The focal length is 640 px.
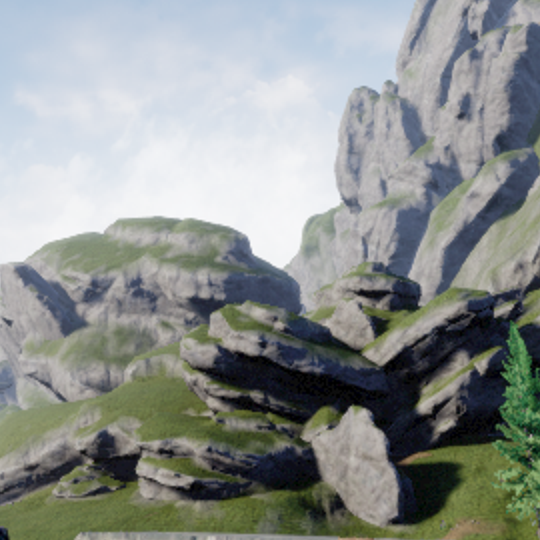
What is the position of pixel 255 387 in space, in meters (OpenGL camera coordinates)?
(-1.66, -10.93, -58.05)

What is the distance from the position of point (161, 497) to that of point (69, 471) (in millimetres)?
14923

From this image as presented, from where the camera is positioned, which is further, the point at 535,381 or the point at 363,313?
the point at 363,313

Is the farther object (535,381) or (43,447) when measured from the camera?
(43,447)

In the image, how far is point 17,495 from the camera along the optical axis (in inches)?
2407

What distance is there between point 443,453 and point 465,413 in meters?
3.98

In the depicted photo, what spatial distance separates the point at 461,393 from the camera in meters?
56.1

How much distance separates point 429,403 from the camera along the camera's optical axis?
5663cm

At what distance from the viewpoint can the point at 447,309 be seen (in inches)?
2269

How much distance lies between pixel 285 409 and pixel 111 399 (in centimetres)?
1918

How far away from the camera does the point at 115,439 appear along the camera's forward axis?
194 ft

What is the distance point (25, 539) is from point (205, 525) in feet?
44.6

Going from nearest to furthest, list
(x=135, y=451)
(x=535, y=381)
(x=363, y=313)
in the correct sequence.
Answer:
(x=535, y=381), (x=135, y=451), (x=363, y=313)

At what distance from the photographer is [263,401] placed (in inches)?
2248

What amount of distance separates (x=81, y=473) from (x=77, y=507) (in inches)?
219

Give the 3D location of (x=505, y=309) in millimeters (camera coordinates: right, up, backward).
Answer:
(22499, -4185, -65284)

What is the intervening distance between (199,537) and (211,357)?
5588 centimetres

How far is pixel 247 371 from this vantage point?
58065 mm

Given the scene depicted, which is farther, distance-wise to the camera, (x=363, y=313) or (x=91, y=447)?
(x=363, y=313)

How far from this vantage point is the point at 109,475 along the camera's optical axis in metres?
58.0

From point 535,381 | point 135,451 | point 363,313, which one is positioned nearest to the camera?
point 535,381

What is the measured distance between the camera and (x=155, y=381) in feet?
225

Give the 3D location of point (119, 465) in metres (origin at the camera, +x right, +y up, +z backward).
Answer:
(-14.89, -19.13, -59.66)
